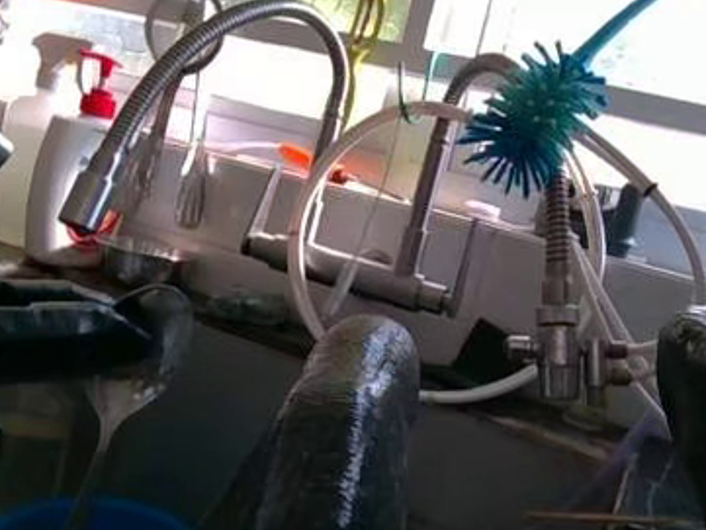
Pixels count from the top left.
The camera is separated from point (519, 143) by 42.5 cm.
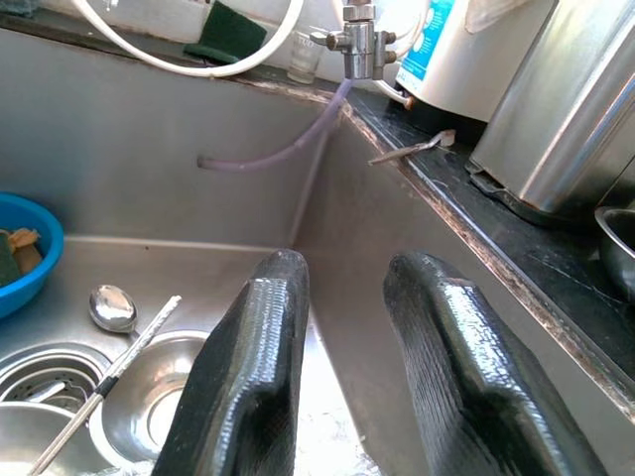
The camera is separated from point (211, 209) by 49.4 cm.
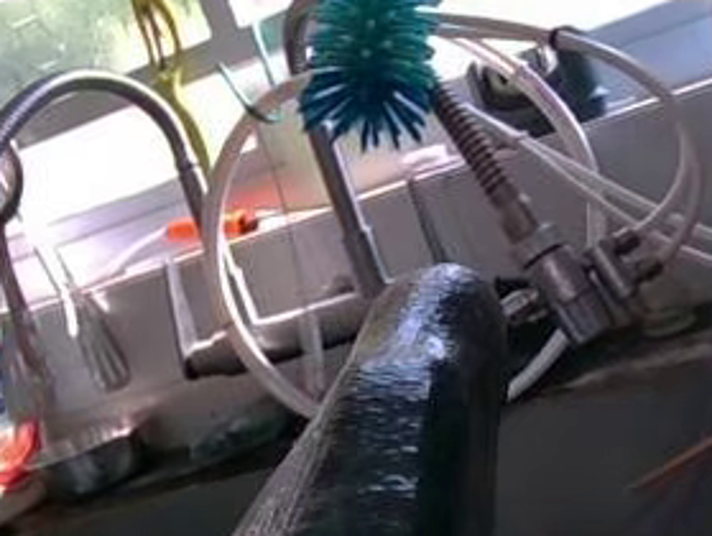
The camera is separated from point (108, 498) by 71.2 cm.
